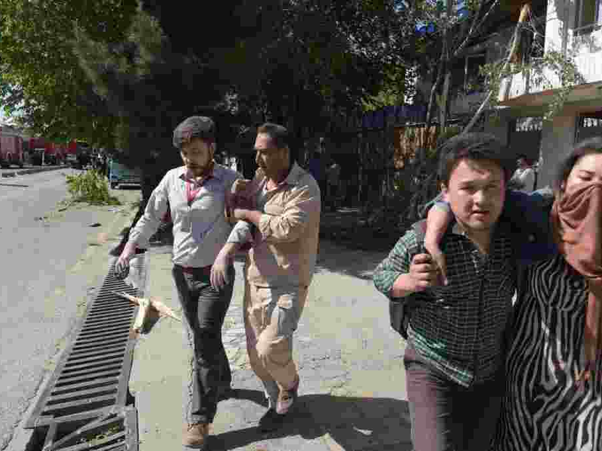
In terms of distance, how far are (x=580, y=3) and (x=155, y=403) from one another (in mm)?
10702

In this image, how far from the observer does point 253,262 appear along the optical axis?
302 cm

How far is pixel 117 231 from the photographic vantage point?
1152 centimetres

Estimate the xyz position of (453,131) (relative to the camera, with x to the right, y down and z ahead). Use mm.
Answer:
(2891, -1770, 9870)

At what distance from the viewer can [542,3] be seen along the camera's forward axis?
44.2 feet

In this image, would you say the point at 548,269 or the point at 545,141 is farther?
the point at 545,141

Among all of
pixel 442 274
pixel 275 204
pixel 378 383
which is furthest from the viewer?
pixel 378 383

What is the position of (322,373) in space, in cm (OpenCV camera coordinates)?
(16, 114, 402)

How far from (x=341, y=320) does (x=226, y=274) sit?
2.83 meters

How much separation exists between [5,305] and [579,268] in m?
6.06

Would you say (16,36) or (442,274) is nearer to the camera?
(442,274)

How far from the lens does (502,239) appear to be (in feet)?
5.90

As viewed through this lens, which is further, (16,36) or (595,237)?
(16,36)

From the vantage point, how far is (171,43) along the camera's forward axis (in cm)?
898

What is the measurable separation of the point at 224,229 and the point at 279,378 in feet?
3.05

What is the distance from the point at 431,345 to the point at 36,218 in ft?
43.5

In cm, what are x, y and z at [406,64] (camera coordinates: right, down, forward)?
(241, -369, 1199)

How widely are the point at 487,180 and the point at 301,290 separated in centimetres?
153

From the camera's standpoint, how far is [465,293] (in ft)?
5.81

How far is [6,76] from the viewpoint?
42.7 ft

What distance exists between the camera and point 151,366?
414cm

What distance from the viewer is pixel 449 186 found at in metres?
1.77

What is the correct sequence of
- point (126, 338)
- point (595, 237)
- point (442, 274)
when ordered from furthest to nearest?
point (126, 338) → point (442, 274) → point (595, 237)
